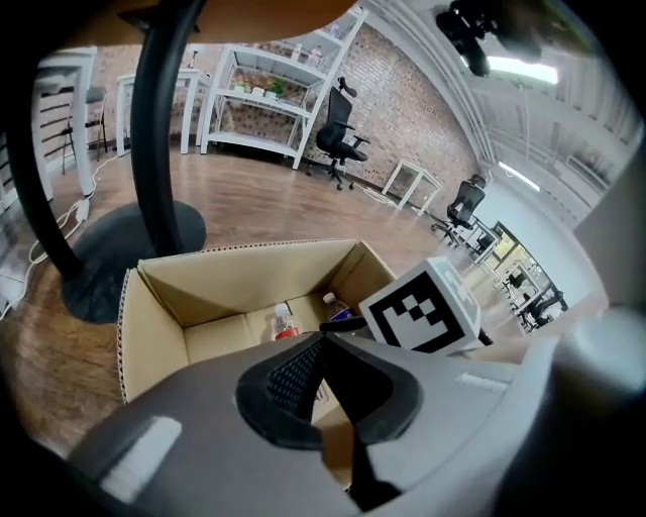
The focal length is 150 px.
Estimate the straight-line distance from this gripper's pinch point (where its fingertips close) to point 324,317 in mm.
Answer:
316

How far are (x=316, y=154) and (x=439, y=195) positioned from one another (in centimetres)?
356.3

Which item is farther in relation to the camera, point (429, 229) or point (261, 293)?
point (429, 229)

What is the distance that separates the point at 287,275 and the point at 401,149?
317.2cm

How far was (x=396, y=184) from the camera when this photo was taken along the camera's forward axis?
2.80 meters

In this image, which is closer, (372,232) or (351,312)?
(351,312)

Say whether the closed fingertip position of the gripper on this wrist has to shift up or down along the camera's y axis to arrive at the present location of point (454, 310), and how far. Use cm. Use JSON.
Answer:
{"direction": "up", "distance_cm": 1.9}

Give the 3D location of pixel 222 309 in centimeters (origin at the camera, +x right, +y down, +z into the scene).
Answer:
(-19.9, 10.7, 26.7)

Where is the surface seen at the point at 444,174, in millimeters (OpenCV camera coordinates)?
(3070, -2052, 2862)

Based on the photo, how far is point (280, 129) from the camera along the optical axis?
1623 millimetres

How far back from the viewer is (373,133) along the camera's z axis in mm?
1942

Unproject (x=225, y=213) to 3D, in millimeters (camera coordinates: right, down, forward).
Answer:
(-408, -186, 576)

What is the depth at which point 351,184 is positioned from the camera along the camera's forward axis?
183.3 cm

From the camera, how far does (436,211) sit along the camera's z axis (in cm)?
379.9

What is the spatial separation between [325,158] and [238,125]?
51.35 inches

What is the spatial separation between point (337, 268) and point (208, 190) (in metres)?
0.78

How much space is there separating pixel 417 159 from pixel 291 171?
268.1 centimetres

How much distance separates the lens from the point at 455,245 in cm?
241.1

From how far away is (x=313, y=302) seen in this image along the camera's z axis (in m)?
0.42

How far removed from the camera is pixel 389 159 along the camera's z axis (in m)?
2.33

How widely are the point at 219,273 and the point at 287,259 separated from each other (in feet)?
0.38

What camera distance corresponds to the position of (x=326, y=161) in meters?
2.13

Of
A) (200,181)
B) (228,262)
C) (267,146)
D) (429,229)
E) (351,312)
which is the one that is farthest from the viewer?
(429,229)

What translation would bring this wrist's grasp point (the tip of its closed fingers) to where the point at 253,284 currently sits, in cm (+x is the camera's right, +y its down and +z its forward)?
(-13.3, -0.2, 15.7)

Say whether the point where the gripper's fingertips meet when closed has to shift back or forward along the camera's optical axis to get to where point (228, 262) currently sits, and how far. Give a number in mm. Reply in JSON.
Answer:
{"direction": "forward", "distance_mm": 90}

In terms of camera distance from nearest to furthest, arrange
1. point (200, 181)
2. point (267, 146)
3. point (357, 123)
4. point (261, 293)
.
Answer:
point (261, 293)
point (200, 181)
point (267, 146)
point (357, 123)

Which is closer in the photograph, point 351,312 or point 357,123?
point 351,312
